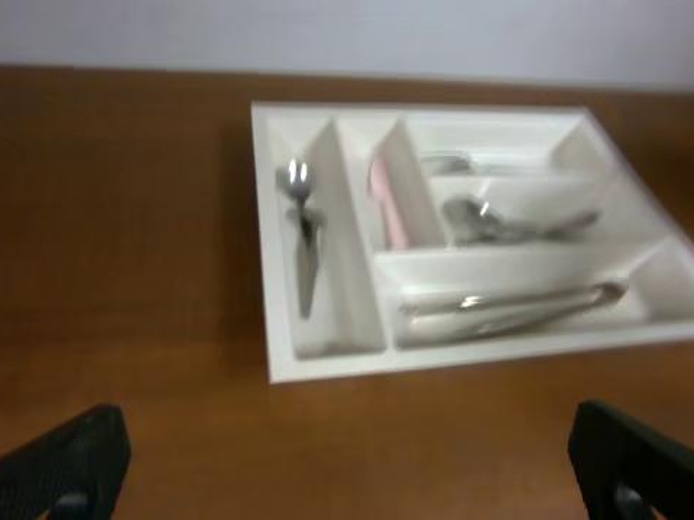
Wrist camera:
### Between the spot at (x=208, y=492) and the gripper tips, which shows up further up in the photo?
The gripper tips.

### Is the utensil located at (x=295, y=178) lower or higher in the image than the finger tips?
Higher.

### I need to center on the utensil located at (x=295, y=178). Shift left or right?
Left.

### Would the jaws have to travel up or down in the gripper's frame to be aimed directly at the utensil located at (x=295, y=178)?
Down.

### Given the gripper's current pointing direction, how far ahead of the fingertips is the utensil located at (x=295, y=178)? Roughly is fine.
43 cm.

